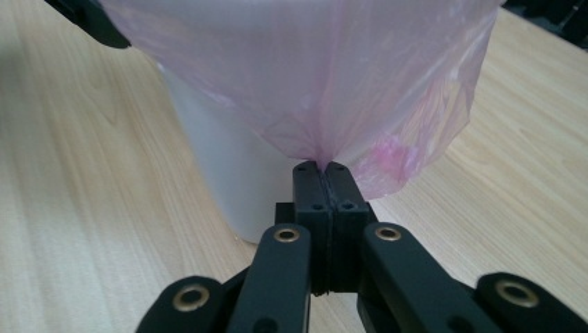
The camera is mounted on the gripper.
Q1. Of the point at <559, 296> and the point at <537, 217>, which has the smaller depth?
A1. point at <559, 296>

Q2. camera-to-point at <551, 104> minus camera-to-point at <450, 258> (cm)? Digits only.
A2. 9.6

Q3. Ranking the point at <502, 186> and the point at <530, 271> by distance from the camera, which comes out farther?
A3. point at <502, 186>

